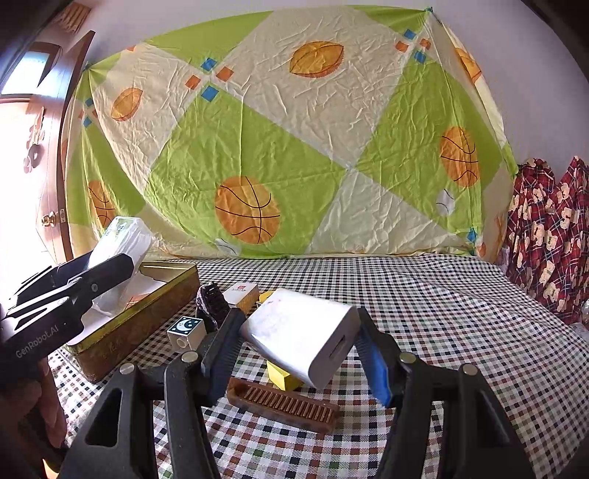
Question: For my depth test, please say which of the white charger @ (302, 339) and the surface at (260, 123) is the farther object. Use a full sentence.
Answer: Comparing the white charger @ (302, 339) with the surface at (260, 123), the object at greater depth is the surface at (260, 123).

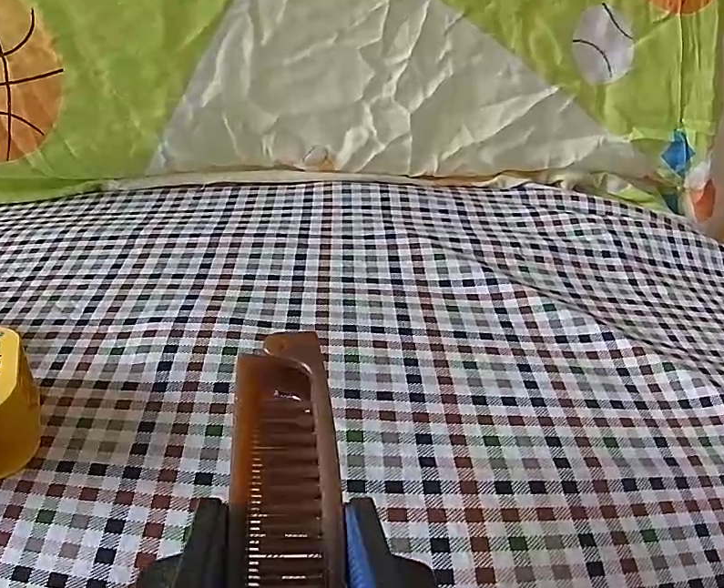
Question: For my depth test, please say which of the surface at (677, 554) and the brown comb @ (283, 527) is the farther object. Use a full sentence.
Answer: Comparing the surface at (677, 554) with the brown comb @ (283, 527), the object at greater depth is the surface at (677, 554).

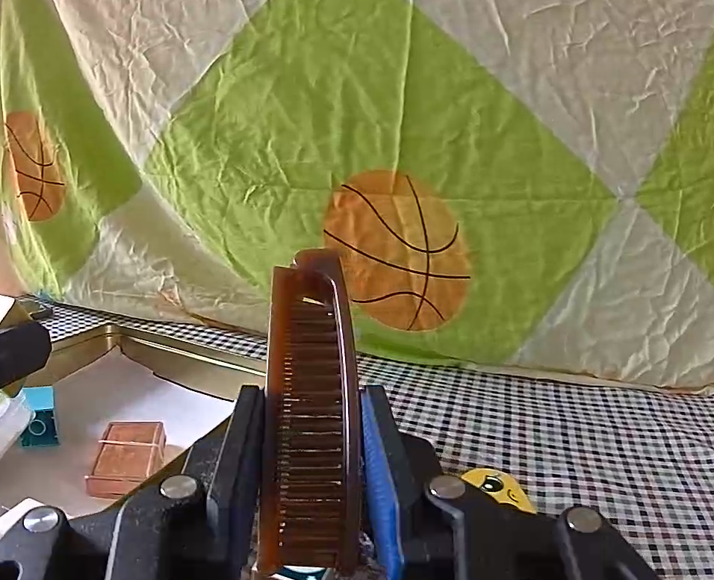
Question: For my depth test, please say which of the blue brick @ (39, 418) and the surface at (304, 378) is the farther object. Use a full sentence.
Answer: Comparing the blue brick @ (39, 418) with the surface at (304, 378), the object at greater depth is the blue brick @ (39, 418).

